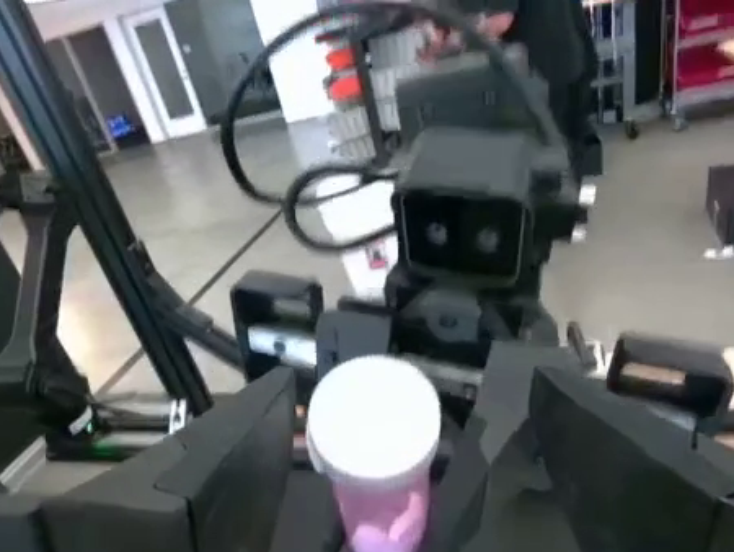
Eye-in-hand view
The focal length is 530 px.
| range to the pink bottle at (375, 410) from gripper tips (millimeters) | 10 |
